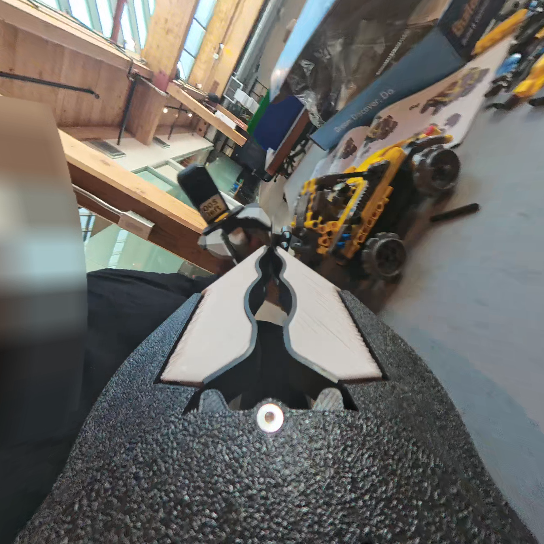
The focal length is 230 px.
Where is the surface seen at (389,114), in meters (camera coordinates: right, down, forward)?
(0.168, -0.226, 0.327)

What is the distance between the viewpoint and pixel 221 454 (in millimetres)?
46

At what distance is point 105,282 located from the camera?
41.8cm

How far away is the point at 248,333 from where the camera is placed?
0.254ft

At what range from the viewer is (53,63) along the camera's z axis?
9.517 feet

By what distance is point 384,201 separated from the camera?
0.661ft

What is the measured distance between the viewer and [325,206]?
20.2cm

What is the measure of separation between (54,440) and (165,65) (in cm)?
611.9

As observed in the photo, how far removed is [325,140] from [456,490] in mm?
582

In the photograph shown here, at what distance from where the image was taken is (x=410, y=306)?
0.170 metres

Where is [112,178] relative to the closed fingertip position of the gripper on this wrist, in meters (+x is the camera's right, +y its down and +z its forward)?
(-0.620, -0.347, 0.732)

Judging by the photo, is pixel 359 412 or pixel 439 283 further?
pixel 439 283

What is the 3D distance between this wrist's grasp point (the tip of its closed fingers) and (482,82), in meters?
0.274

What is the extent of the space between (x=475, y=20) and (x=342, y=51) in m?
0.217

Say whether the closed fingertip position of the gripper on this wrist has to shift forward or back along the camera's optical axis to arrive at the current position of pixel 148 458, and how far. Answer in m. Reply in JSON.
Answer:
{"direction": "back", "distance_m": 0.108}

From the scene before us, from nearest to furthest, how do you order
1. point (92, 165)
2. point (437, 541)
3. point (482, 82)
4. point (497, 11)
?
1. point (437, 541)
2. point (482, 82)
3. point (497, 11)
4. point (92, 165)

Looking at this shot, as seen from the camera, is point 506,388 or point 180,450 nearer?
point 180,450

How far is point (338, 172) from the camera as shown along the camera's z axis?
1.276ft

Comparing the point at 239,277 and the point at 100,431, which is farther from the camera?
the point at 239,277

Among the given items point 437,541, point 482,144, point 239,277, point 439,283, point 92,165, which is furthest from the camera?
point 92,165

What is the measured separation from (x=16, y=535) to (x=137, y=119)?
6.249 m

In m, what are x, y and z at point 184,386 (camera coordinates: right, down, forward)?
(-0.024, 0.031, 0.062)

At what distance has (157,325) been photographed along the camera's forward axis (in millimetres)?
380

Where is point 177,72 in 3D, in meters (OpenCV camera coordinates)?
(-2.042, -4.320, 4.933)

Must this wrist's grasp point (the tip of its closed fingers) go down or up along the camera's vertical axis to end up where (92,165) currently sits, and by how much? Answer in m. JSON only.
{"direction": "up", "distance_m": 0.393}

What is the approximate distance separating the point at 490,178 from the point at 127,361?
0.798ft

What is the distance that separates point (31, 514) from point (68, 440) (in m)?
0.053
